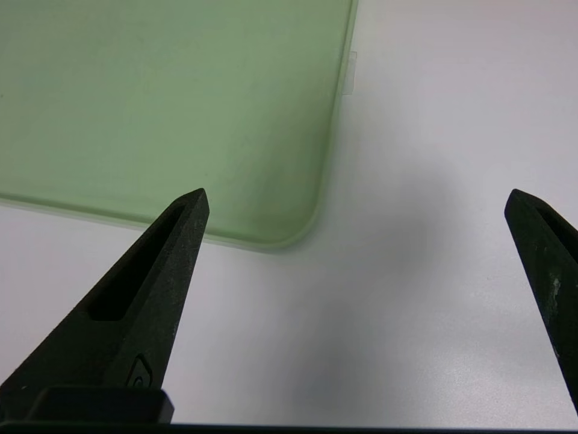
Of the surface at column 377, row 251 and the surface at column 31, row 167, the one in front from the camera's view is the surface at column 377, row 251.
